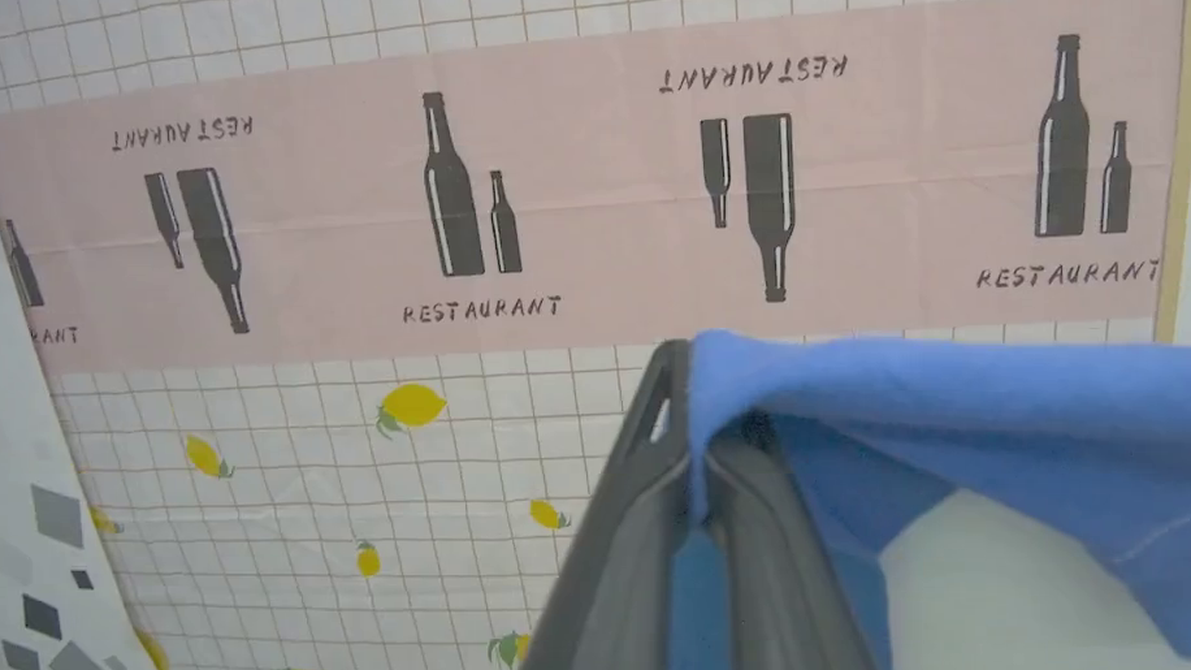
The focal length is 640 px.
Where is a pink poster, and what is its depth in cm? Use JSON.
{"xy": [866, 167], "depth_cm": 61.5}
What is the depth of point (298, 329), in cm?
70.3
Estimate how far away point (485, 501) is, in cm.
74.3
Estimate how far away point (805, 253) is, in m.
0.641
